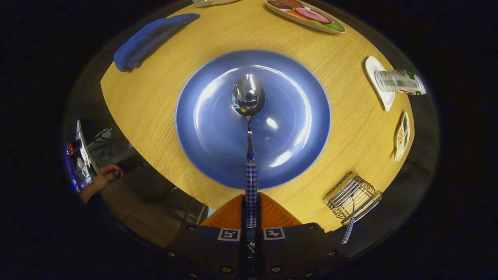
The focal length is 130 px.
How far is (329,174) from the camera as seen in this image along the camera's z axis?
0.208 meters

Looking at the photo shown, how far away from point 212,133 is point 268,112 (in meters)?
0.084

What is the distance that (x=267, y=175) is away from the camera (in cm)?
17.8

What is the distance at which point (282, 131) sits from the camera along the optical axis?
174 mm

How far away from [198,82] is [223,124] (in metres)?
0.073

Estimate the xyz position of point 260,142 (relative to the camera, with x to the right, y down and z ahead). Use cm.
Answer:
(1.1, -0.5, 17.7)

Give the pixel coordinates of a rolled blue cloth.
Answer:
(150,38)

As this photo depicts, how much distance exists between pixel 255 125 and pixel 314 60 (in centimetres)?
16.5

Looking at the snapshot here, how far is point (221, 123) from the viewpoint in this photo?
0.166 metres

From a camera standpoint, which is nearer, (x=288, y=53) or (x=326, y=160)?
(x=288, y=53)

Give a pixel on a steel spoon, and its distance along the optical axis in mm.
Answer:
(249, 97), 133 mm

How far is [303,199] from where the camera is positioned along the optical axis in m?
0.223

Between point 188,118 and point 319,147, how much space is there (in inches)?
7.10

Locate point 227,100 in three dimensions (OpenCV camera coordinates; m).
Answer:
(-0.033, -0.068, 0.157)

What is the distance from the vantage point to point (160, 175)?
31.5cm

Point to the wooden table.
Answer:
(148, 93)

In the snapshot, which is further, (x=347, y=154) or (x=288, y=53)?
(x=347, y=154)

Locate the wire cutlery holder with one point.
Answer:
(351, 198)

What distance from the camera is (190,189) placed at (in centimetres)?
20.3

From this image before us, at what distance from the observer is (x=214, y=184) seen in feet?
0.653

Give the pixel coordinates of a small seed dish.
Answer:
[402, 136]

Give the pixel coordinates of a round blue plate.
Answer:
(202, 128)
